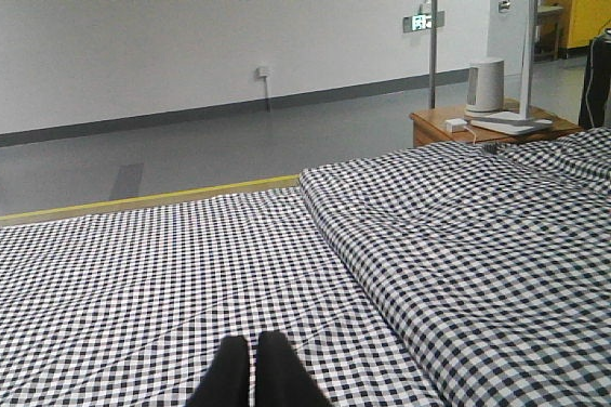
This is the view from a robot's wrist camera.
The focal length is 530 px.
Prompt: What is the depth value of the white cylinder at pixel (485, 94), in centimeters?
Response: It's about 190.0 cm away.

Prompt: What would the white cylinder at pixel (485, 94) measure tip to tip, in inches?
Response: It measures roughly 7.3 in.

